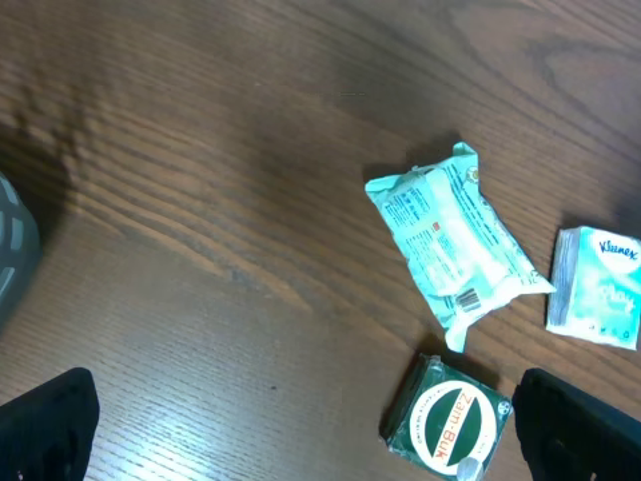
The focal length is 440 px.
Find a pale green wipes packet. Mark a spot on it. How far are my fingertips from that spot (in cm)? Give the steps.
Where the fingertips would meet: at (298, 394), depth: about 9.5 cm
Pale green wipes packet: at (473, 271), depth: about 27.2 cm
Forward = object depth - fingertip depth = 27.2 - 9.5 = 17.7 cm
Right of the fingertips: about 10.8 cm
Down from the fingertips: about -1.5 cm
Straight-line distance = sqrt(forward^2 + right^2 + down^2) = sqrt(17.7^2 + 10.8^2 + (-1.5)^2) = 20.8 cm
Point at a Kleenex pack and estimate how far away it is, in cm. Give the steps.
Location: (600, 258)
Opposite edges: (591, 340), (604, 231)
Apparent size = sqrt((604 - 591)^2 + (340 - 231)^2) = 110 px
Actual size: about 7.4 cm
Distance from the camera = focal length * actual size / apparent size = 440 * 7.4 / 110 = 29.6 cm
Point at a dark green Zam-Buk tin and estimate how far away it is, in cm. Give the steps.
Location: (442, 428)
Opposite edges: (399, 397), (496, 445)
Apparent size = sqrt((496 - 399)^2 + (445 - 397)^2) = 108 px
Actual size: about 6.5 cm
Distance from the camera = focal length * actual size / apparent size = 440 * 6.5 / 108 = 26.5 cm
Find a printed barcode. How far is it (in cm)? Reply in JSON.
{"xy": [466, 299], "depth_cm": 27.3}
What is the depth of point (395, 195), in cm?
28.5
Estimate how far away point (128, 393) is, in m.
0.275
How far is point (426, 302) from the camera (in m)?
0.302
